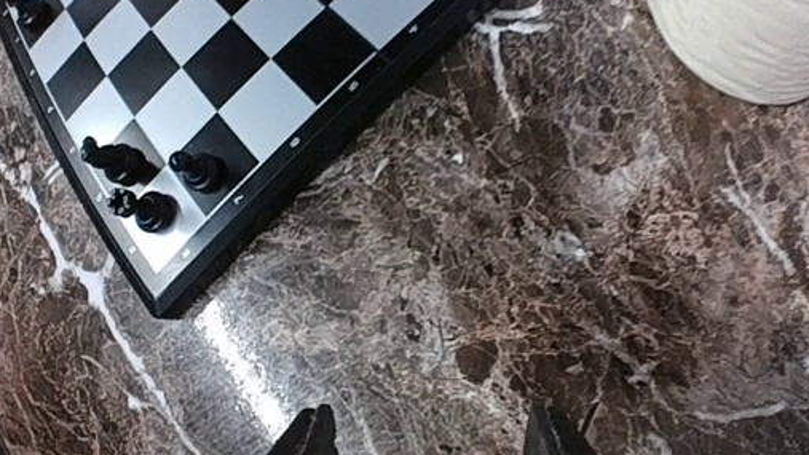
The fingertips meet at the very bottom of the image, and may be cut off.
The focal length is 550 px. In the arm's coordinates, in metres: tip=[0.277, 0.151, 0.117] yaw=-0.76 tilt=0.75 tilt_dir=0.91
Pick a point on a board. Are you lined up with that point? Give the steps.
Board: pixel (205, 50)
Where the gripper would land, going straight down: (456, 376)
Offset right in the picture ~ -0.108 m
Offset up in the picture ~ 0.133 m
Picture right, in the arm's axes = (cos(yaw), sin(yaw)) = (cos(-0.76), sin(-0.76)) = (0.725, -0.689)
Picture up, in the arm's axes = (-sin(yaw), cos(yaw)) = (0.689, 0.725)
Move = offset right * picture right + offset up * picture up = -0.108 * (0.725, -0.689) + 0.133 * (0.689, 0.725) = (0.013, 0.171) m
New position = tip + move = (0.277, 0.151) + (0.013, 0.171) = (0.290, 0.322) m
Length of the move = sqrt(0.013**2 + 0.171**2) = 0.171 m
Lined up (within 0.02 m)? 0.171 >= 0.02, so no
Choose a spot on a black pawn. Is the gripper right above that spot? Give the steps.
Black pawn: pixel (200, 171)
Where the gripper would land, going straight down: (456, 376)
Offset right in the picture ~ -0.098 m
Offset up in the picture ~ 0.075 m
Picture right, in the arm's axes = (cos(yaw), sin(yaw)) = (cos(-0.76), sin(-0.76)) = (0.725, -0.689)
Picture up, in the arm's axes = (-sin(yaw), cos(yaw)) = (0.689, 0.725)
Move = offset right * picture right + offset up * picture up = -0.098 * (0.725, -0.689) + 0.075 * (0.689, 0.725) = (-0.019, 0.122) m
New position = tip + move = (0.277, 0.151) + (-0.019, 0.122) = (0.258, 0.273) m
Length of the move = sqrt((-0.019)**2 + 0.122**2) = 0.123 m
Lined up (within 0.02 m)? 0.123 >= 0.02, so no
